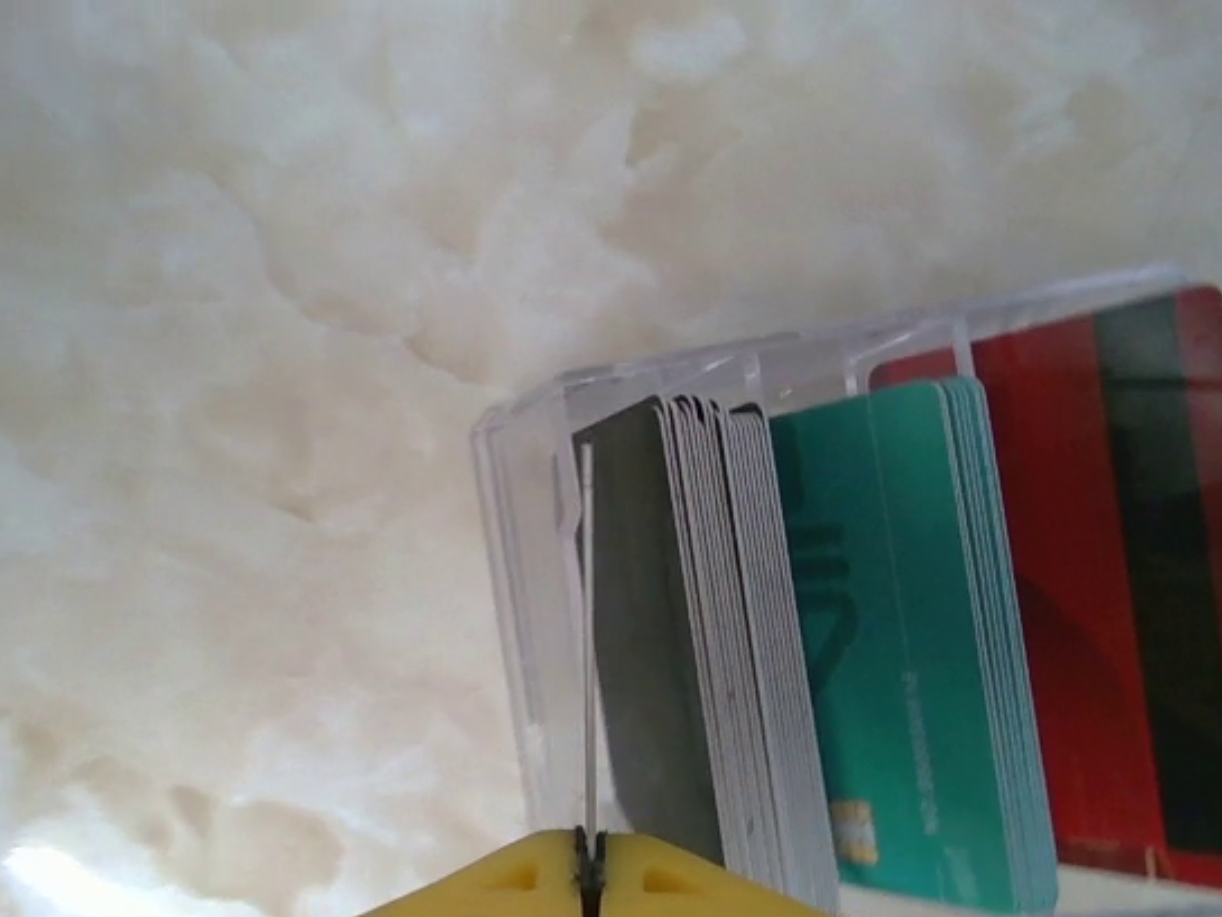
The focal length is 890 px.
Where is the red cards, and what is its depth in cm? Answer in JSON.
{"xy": [1151, 606], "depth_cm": 13.4}
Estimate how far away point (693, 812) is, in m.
0.14
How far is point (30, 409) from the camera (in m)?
0.19
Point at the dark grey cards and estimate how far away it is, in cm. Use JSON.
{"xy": [658, 628], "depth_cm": 14.3}
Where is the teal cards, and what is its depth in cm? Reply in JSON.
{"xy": [904, 651], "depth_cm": 14.5}
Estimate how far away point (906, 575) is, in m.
0.14
